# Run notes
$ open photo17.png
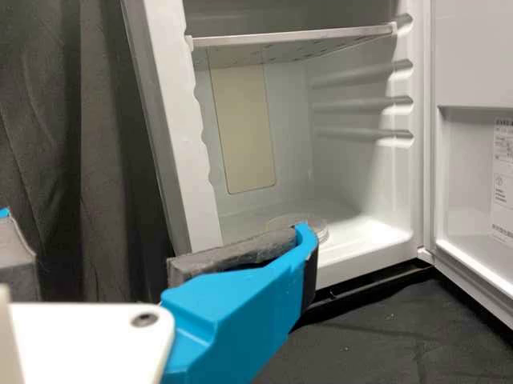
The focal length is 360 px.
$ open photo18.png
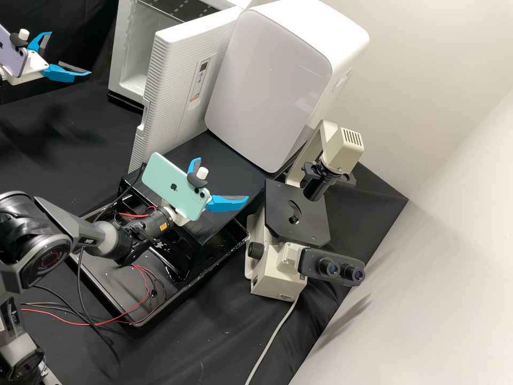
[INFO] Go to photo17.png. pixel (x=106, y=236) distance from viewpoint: 75cm.
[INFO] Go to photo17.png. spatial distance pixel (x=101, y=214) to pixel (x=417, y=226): 59cm.
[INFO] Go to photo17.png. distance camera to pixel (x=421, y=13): 38cm.
